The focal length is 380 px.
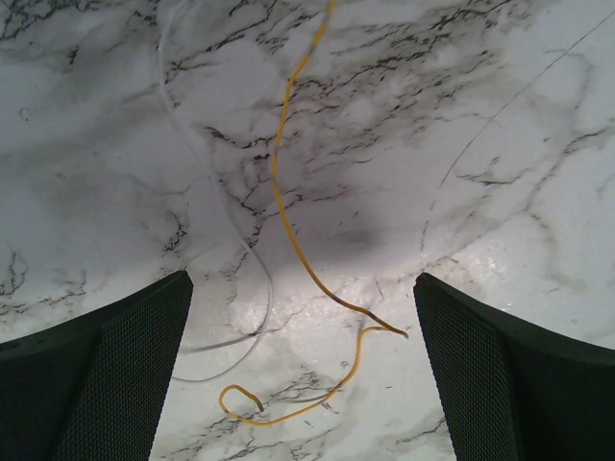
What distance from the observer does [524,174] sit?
16.8 cm

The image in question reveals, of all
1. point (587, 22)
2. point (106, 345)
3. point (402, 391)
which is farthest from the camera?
point (402, 391)

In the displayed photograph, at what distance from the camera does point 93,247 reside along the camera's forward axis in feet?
0.561

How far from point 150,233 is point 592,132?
202 millimetres

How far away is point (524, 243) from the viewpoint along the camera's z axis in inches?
6.95

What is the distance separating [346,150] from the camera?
6.41 inches

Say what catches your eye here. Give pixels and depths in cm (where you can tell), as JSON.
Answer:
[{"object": "bench", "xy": [538, 144], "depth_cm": 16.4}, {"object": "wires", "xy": [277, 193]}]

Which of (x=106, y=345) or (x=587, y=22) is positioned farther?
(x=587, y=22)

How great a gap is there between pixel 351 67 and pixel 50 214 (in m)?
0.146

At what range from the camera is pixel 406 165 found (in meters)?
0.165

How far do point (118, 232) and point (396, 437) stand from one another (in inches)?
7.03

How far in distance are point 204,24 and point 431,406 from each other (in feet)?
0.697

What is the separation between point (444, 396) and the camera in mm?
118

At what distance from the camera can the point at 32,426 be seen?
6.5 cm

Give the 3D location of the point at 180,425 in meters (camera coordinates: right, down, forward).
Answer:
(-0.068, 0.103, 0.199)

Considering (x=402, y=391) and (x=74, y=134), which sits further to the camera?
(x=402, y=391)

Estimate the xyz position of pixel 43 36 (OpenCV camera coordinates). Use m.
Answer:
(-0.104, -0.077, 0.147)

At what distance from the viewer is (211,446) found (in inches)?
7.98
